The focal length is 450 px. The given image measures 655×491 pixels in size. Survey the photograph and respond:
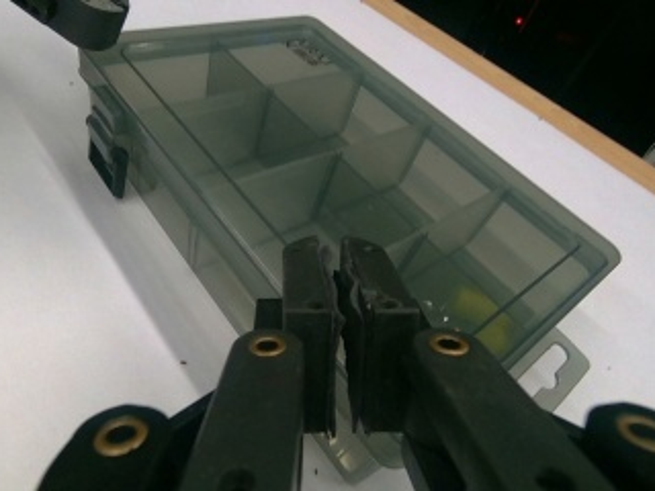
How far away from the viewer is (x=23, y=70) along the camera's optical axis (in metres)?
0.224

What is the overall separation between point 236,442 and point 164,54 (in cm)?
20.0

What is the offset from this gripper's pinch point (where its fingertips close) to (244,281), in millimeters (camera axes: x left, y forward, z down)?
(25, 21, 2)

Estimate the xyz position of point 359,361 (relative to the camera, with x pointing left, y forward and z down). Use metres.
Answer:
(-0.005, 0.080, 0.021)

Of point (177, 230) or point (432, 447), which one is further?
point (177, 230)

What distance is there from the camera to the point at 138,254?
171mm

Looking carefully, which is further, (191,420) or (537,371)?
(537,371)

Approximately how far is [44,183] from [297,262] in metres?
0.147

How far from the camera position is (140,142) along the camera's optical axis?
0.160 meters

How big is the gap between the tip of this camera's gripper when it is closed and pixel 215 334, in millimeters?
65

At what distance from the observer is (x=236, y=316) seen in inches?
6.10

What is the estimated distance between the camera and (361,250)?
9.9 cm

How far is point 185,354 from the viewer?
150 mm

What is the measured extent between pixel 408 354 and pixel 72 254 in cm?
14.3

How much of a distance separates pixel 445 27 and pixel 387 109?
1.362 m

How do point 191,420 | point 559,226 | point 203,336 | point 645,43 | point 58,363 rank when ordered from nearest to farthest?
point 191,420, point 58,363, point 203,336, point 559,226, point 645,43

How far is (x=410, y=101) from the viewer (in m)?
0.222

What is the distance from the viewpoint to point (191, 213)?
146 millimetres

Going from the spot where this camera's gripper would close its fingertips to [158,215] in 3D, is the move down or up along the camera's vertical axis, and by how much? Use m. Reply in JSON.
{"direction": "up", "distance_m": 0.021}

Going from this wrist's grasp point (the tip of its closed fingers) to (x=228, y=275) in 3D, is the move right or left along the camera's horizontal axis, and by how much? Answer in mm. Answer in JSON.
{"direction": "left", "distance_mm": 33}

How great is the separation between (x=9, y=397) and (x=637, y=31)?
1.950m

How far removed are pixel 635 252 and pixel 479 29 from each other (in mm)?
1466

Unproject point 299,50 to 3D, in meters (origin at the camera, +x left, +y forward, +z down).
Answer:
(0.016, 0.255, -0.113)

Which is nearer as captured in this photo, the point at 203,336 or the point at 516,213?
the point at 203,336

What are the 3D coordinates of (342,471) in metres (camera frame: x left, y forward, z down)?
(-0.005, 0.138, 0.070)

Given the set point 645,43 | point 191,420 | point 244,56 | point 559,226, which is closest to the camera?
point 191,420

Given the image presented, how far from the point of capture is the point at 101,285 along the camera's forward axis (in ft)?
0.517
